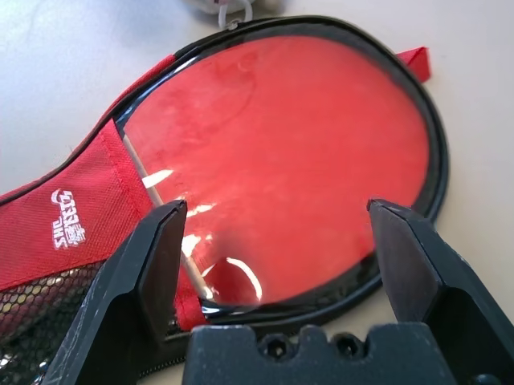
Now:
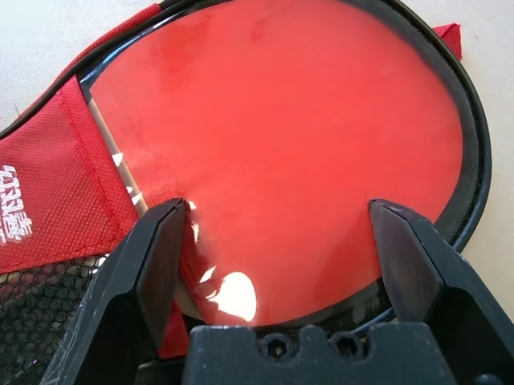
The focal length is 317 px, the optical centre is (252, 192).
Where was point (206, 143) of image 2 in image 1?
[212, 167]
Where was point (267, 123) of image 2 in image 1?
[260, 147]
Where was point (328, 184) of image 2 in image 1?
[311, 194]
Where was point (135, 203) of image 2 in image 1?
hidden
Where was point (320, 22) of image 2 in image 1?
[303, 61]
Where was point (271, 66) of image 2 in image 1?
[263, 101]
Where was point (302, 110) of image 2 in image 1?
[289, 135]
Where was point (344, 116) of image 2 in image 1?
[324, 138]
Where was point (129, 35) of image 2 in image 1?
[151, 82]
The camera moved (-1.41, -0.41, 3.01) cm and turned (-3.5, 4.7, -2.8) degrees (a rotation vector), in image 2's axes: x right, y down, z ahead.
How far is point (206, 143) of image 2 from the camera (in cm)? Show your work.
Same point in image 1: (212, 167)
Lens distortion: small
Without the rotation = (212, 167) rotated by (3.5, -4.7, 2.8) degrees = (187, 144)
Parallax in x = 187 - 206 = -19 px
Pixels from centre = 187 - 252 = -65 px
Depth = (focal length * move right - pixels from centre * move ahead) / parallax = (317 * (-1.41) - (-65) * 3.01) / (-19) = (-446.97 - (-195.65)) / (-19) = -251.32 / (-19) = 13.2 cm
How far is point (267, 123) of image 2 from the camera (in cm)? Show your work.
Same point in image 1: (260, 147)
Lens distortion: small
Without the rotation = (260, 147) rotated by (3.5, -4.7, 2.8) degrees = (237, 127)
Parallax in x = 237 - 267 = -30 px
Pixels from centre = 237 - 252 = -15 px
Depth = (focal length * move right - pixels from centre * move ahead) / parallax = (317 * (-1.41) - (-15) * 3.01) / (-30) = (-446.97 - (-45.15)) / (-30) = -401.82 / (-30) = 13.4 cm
